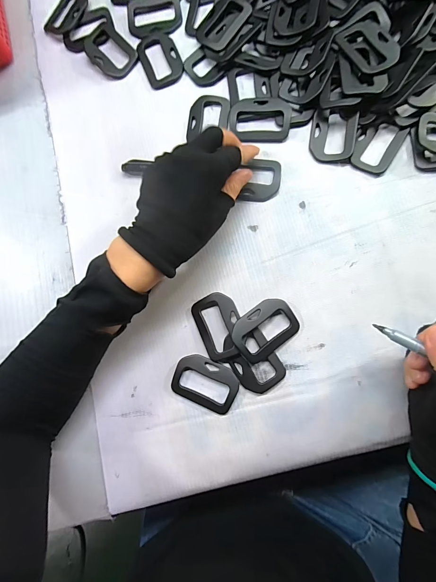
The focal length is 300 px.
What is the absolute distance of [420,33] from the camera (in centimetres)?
27.9

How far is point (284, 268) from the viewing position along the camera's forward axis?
0.945ft

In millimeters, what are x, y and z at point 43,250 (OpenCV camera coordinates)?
(-185, -44, 319)

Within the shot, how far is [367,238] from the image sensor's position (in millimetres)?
281

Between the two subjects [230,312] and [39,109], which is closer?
[230,312]

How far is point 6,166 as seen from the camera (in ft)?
1.11

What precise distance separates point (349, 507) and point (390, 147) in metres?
0.43

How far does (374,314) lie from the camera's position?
273 mm

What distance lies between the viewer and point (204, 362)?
0.929 feet

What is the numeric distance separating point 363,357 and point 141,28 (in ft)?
1.41

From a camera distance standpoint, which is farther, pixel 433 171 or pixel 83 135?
pixel 83 135

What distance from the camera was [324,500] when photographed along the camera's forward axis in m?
0.39

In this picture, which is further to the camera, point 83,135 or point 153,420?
point 83,135

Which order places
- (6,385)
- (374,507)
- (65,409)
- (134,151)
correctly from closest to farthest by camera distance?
(6,385)
(65,409)
(134,151)
(374,507)

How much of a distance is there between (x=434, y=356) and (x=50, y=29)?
0.52 meters

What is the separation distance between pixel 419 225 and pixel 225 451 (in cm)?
27.4

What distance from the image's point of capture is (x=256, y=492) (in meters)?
0.37

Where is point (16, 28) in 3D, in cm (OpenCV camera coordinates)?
(-24.4, -31.8, 36.2)

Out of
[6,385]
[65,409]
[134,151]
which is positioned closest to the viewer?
[6,385]

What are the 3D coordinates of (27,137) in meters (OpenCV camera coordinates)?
(-0.214, -0.172, 0.336)

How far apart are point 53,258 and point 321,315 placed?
27.8 centimetres

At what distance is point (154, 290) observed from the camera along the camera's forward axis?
0.30 m

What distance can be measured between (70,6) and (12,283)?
1.078ft
